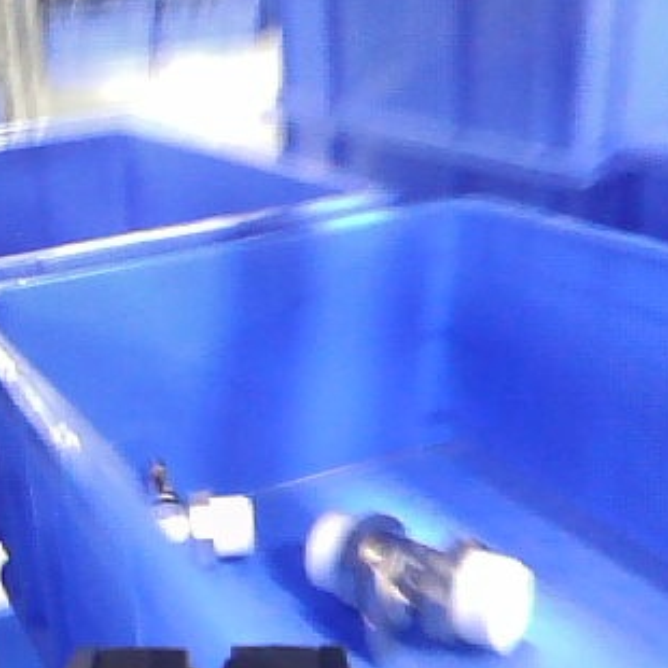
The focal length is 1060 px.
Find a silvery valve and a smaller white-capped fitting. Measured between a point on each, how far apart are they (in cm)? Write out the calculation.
Silvery valve: at (421, 578), depth ≈ 47.6 cm
Smaller white-capped fitting: at (207, 522), depth ≈ 56.0 cm
Offset in the image plane ≈ 9.5 cm
Depth offset = 56.0 - 47.6 = 8.4 cm
Distance = √(offset in the image plane² + depth offset²) = √(9.5² + 8.4²) = 12.7 cm
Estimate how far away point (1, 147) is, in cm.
94.0
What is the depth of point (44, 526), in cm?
43.3
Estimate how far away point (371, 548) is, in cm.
48.9
